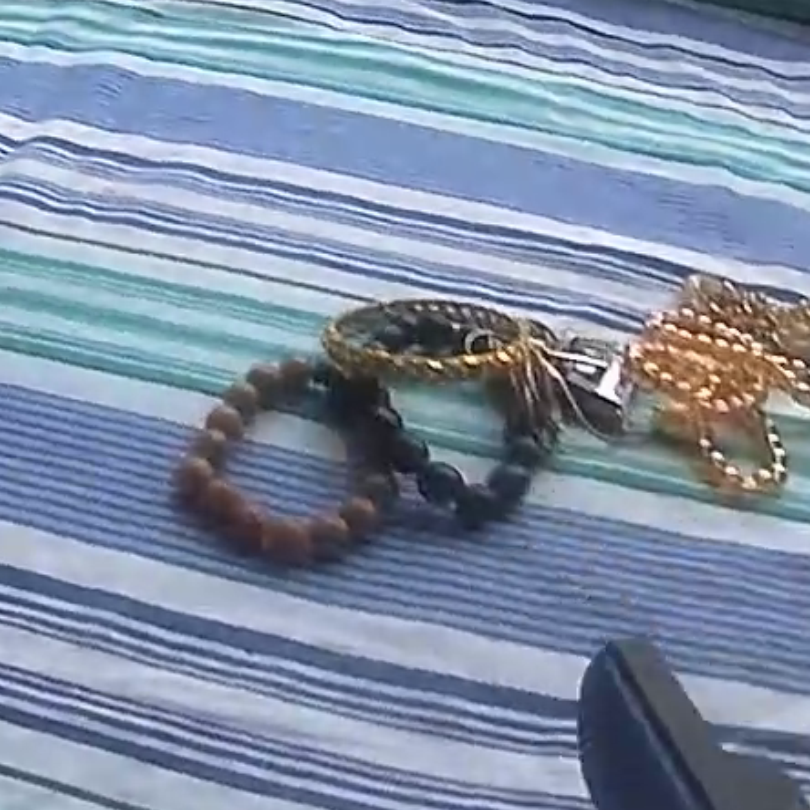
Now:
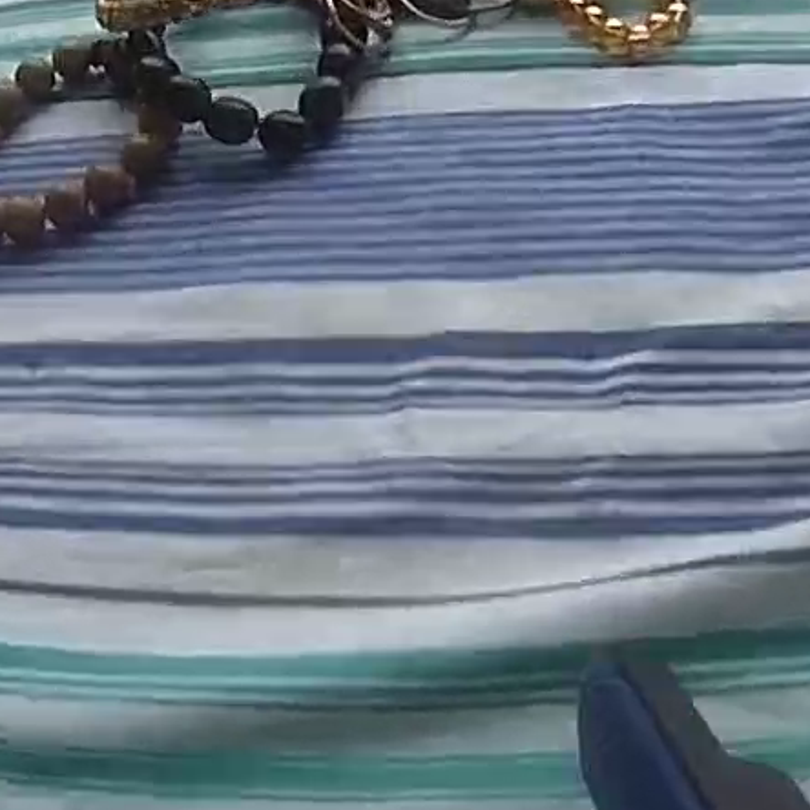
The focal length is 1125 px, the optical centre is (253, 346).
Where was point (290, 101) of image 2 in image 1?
[482, 475]
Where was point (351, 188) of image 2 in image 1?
[522, 563]
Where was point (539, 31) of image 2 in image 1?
[670, 460]
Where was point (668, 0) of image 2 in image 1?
[771, 460]
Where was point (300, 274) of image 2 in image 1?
[479, 627]
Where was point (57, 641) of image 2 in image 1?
out of view
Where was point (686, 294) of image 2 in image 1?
[761, 704]
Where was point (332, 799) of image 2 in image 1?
out of view
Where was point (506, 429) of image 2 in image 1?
hidden
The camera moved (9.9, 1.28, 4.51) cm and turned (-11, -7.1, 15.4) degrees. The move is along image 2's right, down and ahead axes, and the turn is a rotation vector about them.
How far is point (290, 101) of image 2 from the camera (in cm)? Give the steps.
Match in image 1: (482, 475)
Lens distortion: small
With the camera's turn undone = (482, 475) rotated by (11, 7.1, -15.4) degrees = (629, 174)
Disparity in x = 629 - 290 = 339 px
Pixels from centre = 629 - 253 = 376 px
Depth = (focal length * move right - pixels from centre * move ahead) / disparity = (1125 * 9.9 - 376 * 4.51) / 339 = (11137.5 - 1695.76) / 339 = 9441.74 / 339 = 27.9 cm
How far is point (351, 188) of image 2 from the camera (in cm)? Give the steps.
Match in image 1: (522, 563)
Lens distortion: too large to triangulate
Estimated depth ≈ 26.2 cm
